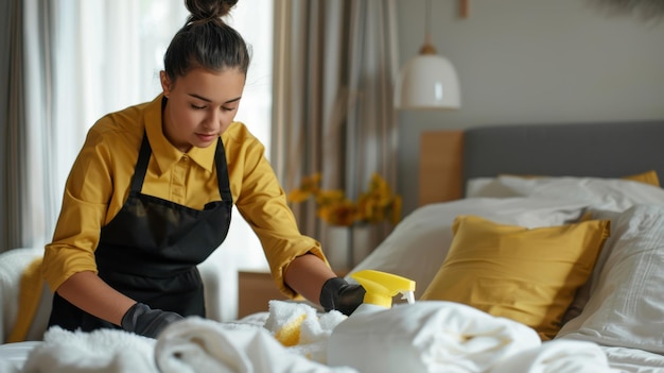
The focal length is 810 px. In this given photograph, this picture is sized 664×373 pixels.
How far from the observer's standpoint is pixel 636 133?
288cm

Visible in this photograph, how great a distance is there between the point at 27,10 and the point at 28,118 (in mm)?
458

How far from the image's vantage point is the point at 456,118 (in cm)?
345

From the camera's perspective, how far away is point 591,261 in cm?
214

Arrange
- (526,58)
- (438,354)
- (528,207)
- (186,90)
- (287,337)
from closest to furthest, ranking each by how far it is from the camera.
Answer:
(438,354) → (287,337) → (186,90) → (528,207) → (526,58)

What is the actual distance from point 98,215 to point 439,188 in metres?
1.91

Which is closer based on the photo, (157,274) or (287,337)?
(287,337)

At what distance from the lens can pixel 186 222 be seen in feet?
6.01

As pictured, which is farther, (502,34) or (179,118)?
(502,34)

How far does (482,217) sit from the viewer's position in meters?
2.48

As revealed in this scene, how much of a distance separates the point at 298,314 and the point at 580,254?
995mm

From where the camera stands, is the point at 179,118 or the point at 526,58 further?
the point at 526,58

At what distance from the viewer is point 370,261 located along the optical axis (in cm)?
256

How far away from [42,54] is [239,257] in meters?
1.24

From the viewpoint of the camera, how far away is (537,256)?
212cm

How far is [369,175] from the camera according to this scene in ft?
11.4

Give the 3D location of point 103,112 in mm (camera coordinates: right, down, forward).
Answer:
(-1073, -349, 3812)

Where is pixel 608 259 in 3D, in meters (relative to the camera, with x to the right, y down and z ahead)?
(0.72, 0.19, 2.12)

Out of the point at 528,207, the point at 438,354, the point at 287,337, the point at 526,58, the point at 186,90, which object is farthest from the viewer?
the point at 526,58

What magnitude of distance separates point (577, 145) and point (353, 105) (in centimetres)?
97

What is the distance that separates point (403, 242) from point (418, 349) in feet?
4.91

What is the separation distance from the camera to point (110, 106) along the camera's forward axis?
12.5 ft

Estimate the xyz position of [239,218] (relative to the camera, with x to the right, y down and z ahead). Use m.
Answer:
(-0.43, 0.15, 3.77)
